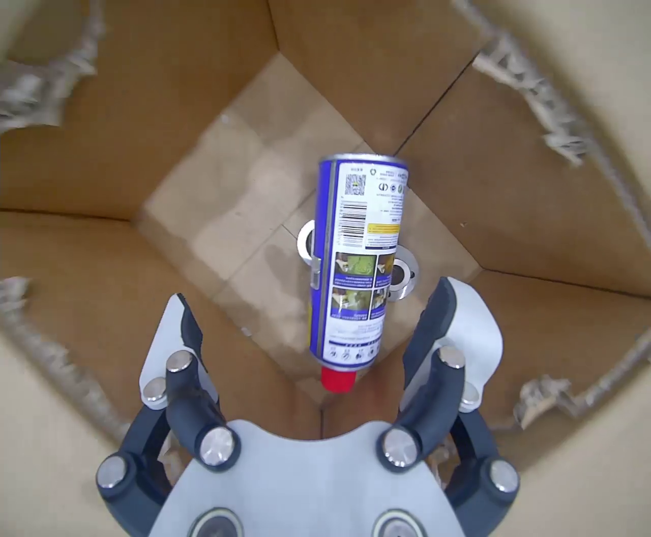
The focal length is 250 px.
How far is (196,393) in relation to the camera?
69 millimetres

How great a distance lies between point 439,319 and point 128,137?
228 millimetres

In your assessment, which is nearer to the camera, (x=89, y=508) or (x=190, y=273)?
(x=89, y=508)

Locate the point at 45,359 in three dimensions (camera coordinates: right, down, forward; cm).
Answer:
(-14.0, 4.6, 11.8)

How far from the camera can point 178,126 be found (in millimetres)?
201

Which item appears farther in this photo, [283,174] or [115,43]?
[283,174]

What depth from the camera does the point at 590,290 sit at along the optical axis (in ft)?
0.454

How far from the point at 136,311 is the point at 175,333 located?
0.128 m

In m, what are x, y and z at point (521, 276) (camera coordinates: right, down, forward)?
(0.167, 0.007, 0.197)

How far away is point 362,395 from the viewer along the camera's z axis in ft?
0.792

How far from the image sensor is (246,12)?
0.161 metres

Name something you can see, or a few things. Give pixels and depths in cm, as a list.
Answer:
- red cap (337, 378): 21.1 cm
- blue spray can (358, 244): 17.1 cm
- open cardboard box (91, 167): 16.4 cm

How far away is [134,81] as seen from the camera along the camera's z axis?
0.142 meters

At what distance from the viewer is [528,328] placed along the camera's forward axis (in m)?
0.158

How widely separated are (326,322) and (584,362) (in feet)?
0.491

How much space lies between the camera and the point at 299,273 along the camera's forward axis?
0.254 metres

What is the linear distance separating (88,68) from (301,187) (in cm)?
16.5

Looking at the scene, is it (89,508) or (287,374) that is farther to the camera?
(287,374)
